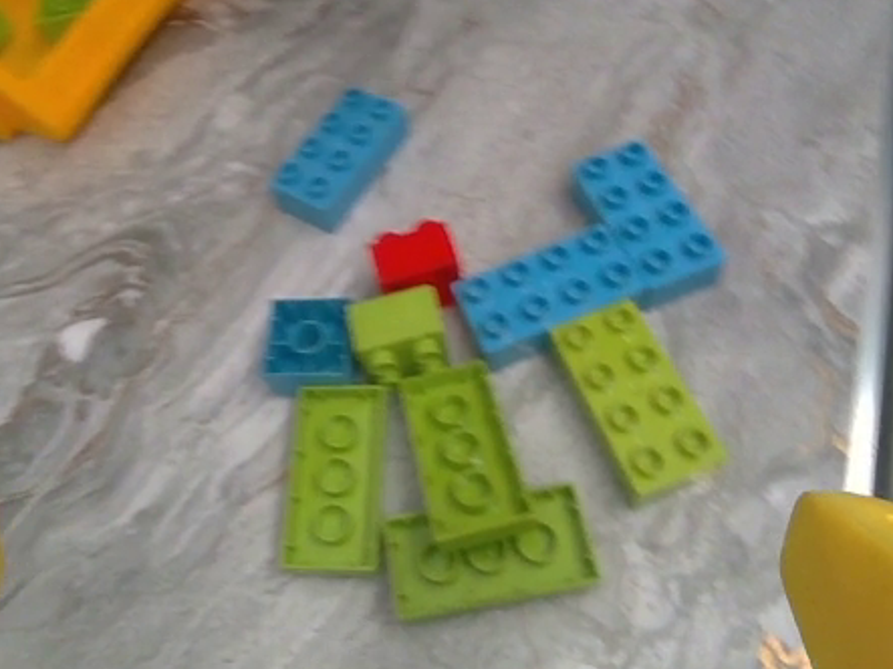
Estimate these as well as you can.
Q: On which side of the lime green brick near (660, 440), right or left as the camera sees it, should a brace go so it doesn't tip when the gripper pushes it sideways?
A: Right.
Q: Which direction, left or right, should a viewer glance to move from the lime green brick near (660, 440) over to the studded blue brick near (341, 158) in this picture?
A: Left.
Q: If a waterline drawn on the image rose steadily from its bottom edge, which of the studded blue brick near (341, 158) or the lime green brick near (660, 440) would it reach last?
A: The studded blue brick.
